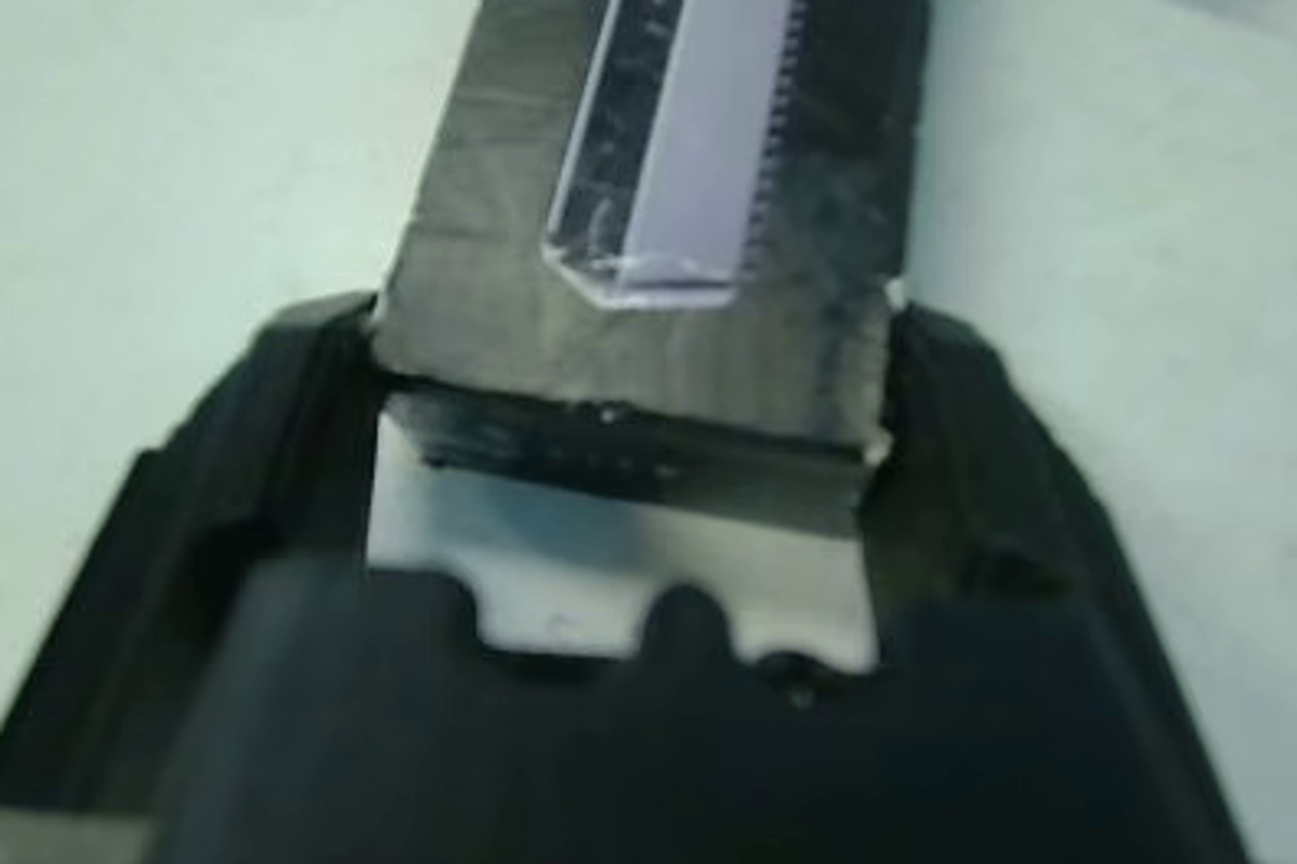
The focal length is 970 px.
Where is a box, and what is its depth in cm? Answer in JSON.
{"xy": [641, 294], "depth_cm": 10.5}
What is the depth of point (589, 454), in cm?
11.1
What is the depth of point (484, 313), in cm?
10.6
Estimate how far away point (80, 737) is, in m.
0.061
